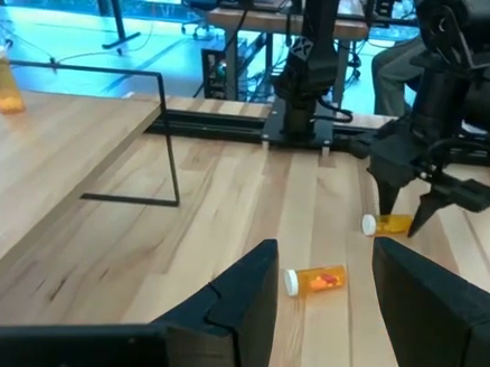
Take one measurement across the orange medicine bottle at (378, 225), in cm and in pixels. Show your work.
Physical size ≈ 6.4 cm
Edge pixels: (361, 225), (410, 225)
Size in pixels = 410 - 361 = 49 px
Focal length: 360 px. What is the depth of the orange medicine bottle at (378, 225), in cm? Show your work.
Depth = focal length × physical size / size in pixels = 360 × 6.4 / 49 = 47.0 cm
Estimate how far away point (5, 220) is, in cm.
24.0
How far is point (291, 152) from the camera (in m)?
0.652
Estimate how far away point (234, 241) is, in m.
0.455
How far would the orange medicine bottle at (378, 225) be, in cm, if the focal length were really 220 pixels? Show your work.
Depth = focal length × physical size / size in pixels = 220 × 6.4 / 49 = 28.7 cm
